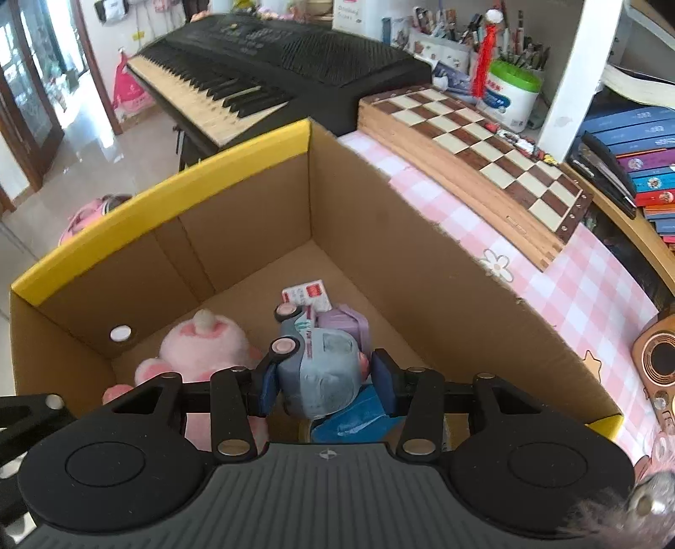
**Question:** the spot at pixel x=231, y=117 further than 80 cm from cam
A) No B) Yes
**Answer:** A) No

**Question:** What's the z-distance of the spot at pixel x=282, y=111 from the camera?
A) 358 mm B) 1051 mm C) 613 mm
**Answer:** A) 358 mm

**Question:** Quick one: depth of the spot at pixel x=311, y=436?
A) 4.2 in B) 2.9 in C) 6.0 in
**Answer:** C) 6.0 in

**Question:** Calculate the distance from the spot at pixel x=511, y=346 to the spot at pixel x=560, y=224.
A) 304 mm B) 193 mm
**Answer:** B) 193 mm

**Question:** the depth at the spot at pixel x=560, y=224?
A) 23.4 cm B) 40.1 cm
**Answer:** A) 23.4 cm

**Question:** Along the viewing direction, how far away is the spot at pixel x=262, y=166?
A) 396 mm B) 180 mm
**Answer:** B) 180 mm

